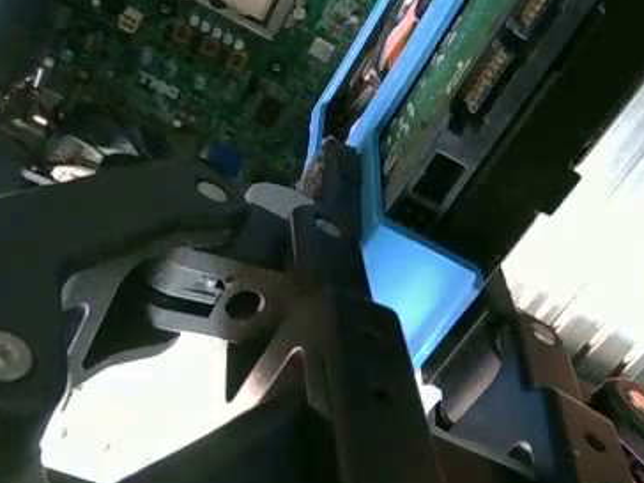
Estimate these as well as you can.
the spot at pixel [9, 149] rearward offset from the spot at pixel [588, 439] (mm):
278
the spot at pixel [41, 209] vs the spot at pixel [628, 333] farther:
spot at pixel [628, 333]
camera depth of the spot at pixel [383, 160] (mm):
151
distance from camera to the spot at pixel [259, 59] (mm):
445
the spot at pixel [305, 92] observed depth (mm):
457
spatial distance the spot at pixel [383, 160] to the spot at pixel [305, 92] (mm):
317
